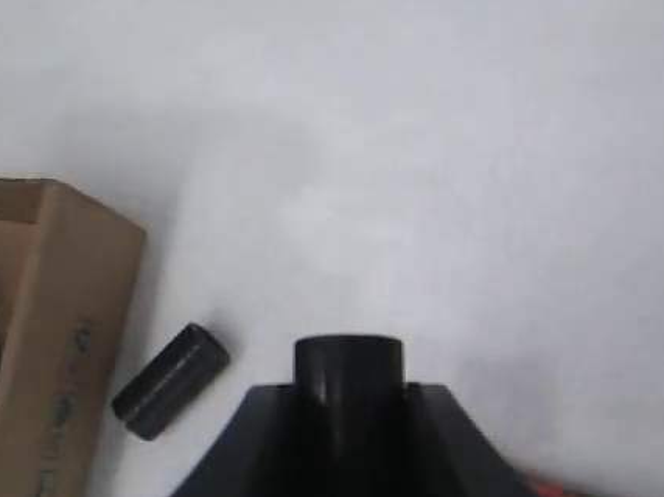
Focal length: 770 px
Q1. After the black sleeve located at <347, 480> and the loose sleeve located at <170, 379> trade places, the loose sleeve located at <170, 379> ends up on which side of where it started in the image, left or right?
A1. Right.

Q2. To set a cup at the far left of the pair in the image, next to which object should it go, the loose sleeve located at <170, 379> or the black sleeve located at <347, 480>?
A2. The loose sleeve.

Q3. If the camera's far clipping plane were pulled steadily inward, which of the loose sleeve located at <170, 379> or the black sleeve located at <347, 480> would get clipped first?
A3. The loose sleeve.

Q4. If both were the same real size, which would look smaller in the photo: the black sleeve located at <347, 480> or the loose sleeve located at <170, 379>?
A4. The loose sleeve.

